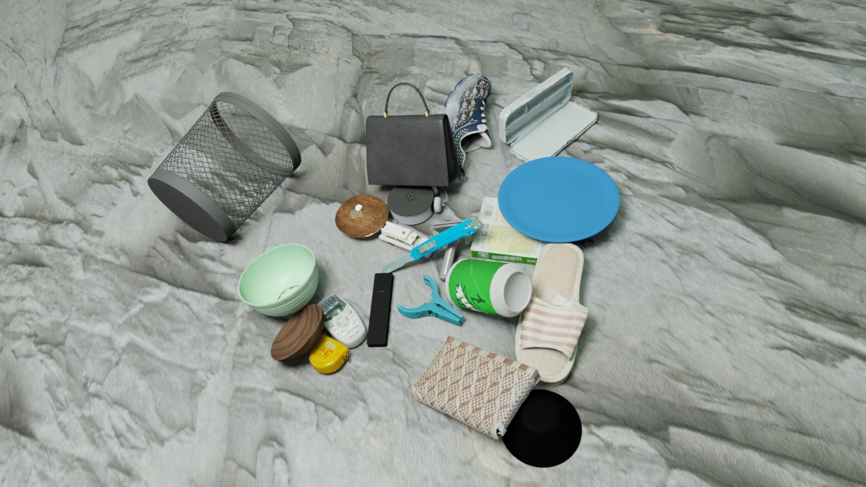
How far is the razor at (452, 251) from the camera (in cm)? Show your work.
Edge pixels: (478, 219), (438, 275)
Actual span across the line of sight: about 12.8 cm
Span in pixels = sqrt((478 - 438)^2 + (275 - 219)^2) = 69 px
Focal length: about 620 px
Distance = focal length * actual span / span in pixels = 620 * 12.8 / 69 = 115.0 cm
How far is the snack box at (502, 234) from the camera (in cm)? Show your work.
Edge pixels: (474, 235), (540, 251)
Actual span across the line of sight: about 12.9 cm
Span in pixels = sqrt((540 - 474)^2 + (251 - 235)^2) = 68 px
Distance = focal length * actual span / span in pixels = 620 * 12.9 / 68 = 117.6 cm
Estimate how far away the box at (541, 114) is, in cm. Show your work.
Edge pixels: (499, 135), (572, 86)
Actual span across the line of sight: about 18.5 cm
Span in pixels = sqrt((572 - 499)^2 + (135 - 86)^2) = 88 px
Distance = focal length * actual span / span in pixels = 620 * 18.5 / 88 = 130.3 cm
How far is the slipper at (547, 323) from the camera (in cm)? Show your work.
Edge pixels: (579, 247), (541, 383)
Actual span across the line of sight: about 23.7 cm
Span in pixels = sqrt((579 - 541)^2 + (383 - 247)^2) = 141 px
Distance = focal length * actual span / span in pixels = 620 * 23.7 / 141 = 104.2 cm
